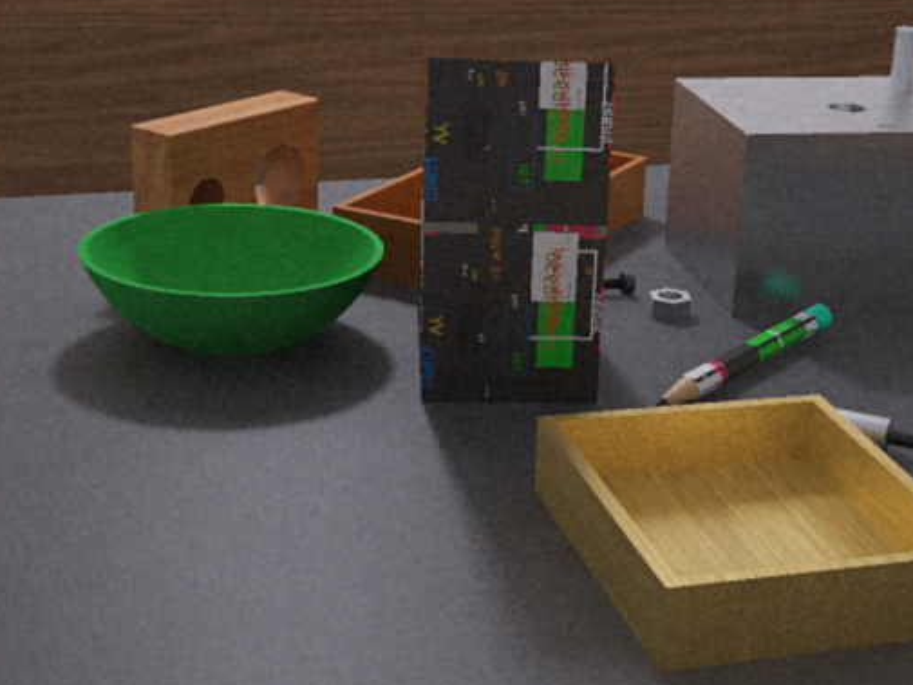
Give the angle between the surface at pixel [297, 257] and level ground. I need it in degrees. 52
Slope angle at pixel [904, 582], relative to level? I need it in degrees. 90
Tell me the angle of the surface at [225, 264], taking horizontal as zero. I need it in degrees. 47
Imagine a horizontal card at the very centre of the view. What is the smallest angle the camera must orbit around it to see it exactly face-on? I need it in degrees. 69
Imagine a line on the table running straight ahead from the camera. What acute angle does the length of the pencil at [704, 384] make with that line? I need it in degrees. 37
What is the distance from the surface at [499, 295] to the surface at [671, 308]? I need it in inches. 5
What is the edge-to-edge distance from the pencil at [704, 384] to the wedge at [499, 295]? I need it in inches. 1
